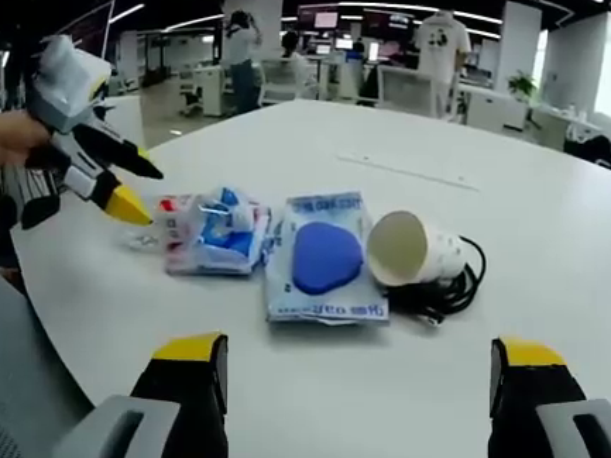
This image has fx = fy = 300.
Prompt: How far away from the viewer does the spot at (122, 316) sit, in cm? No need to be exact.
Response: approx. 25 cm

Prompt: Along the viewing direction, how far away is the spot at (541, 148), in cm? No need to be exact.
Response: approx. 77 cm

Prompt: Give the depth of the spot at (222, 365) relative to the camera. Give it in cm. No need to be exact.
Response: approx. 10 cm

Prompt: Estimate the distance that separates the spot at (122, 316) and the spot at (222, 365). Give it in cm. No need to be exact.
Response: approx. 22 cm

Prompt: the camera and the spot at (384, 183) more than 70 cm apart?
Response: nope

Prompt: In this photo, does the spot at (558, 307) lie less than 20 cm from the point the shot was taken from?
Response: nope

